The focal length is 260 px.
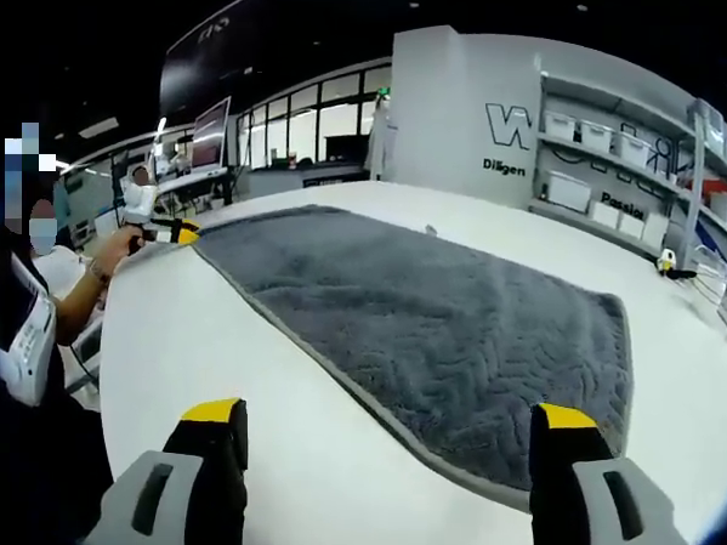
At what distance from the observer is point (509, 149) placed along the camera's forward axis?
2089 millimetres

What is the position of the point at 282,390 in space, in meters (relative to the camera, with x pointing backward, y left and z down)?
(-0.164, 0.060, 0.083)

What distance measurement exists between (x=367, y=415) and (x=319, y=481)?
2.18 inches

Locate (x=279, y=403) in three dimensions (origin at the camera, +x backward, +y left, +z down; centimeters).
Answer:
(-15.3, 5.9, 8.8)

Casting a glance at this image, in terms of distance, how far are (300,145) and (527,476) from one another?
5625mm

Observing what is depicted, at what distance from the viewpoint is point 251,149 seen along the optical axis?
5960mm

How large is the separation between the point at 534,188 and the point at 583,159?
644 mm

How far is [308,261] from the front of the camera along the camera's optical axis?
13.55 inches

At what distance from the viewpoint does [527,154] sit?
6.487 feet

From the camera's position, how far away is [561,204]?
64.41 inches

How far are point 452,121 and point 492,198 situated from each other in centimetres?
95.5

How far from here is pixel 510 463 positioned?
0.10m

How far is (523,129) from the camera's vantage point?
1.90 m

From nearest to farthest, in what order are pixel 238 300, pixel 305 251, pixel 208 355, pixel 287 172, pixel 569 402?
1. pixel 569 402
2. pixel 208 355
3. pixel 238 300
4. pixel 305 251
5. pixel 287 172

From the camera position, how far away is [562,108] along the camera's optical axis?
151.6 cm

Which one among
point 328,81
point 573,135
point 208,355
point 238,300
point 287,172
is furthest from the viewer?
point 328,81

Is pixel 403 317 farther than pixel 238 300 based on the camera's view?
No

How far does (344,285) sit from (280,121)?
6096 millimetres

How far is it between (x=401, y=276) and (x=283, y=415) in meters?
0.21

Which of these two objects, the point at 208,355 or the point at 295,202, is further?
the point at 295,202

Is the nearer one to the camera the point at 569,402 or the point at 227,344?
the point at 569,402

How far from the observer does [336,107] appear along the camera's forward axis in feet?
12.74

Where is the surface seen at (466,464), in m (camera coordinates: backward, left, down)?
(-0.106, -0.057, 0.108)
